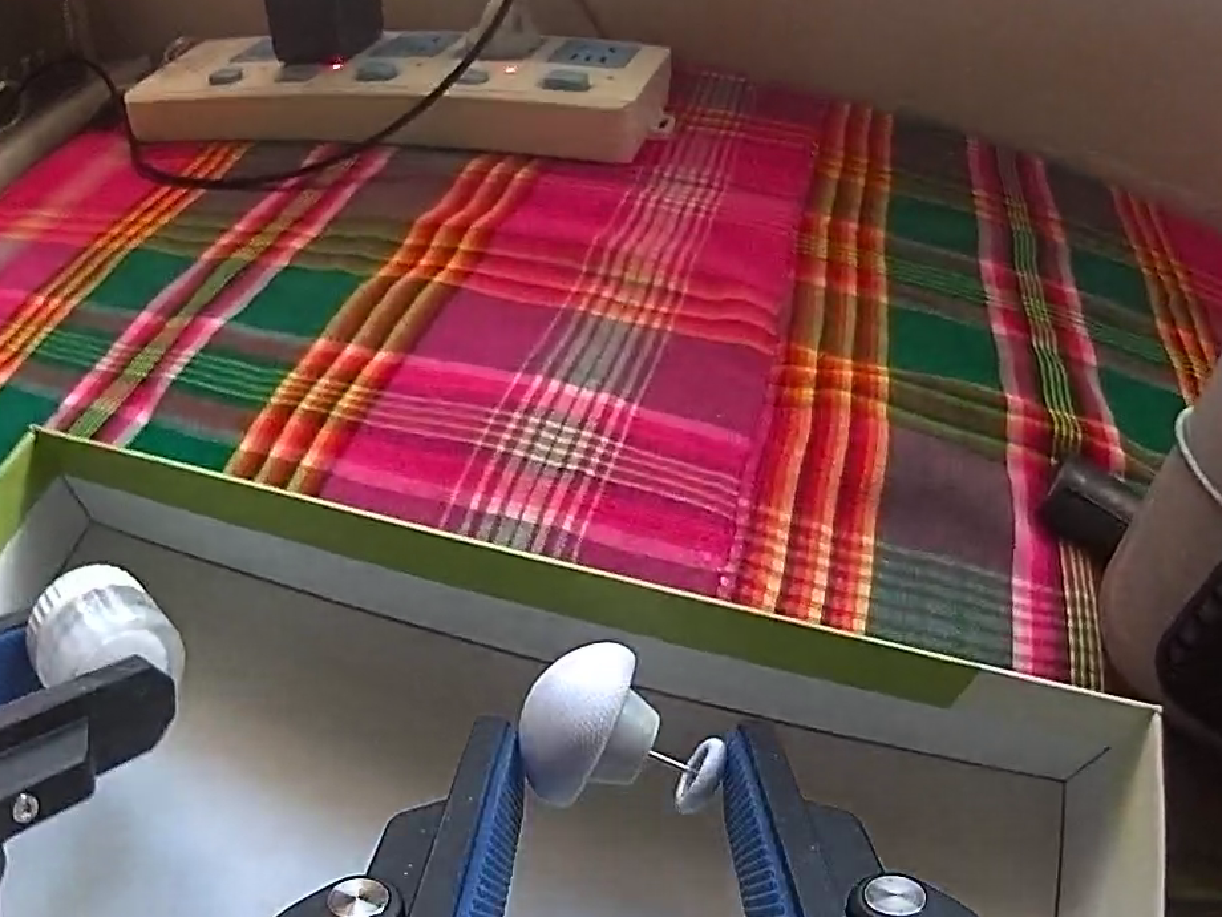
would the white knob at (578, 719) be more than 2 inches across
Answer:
no
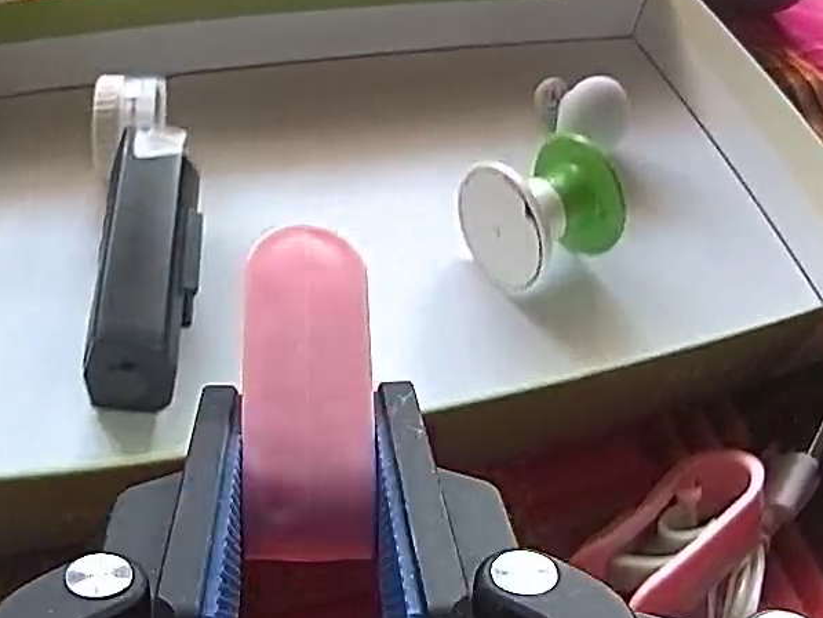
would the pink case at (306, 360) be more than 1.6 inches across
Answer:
no
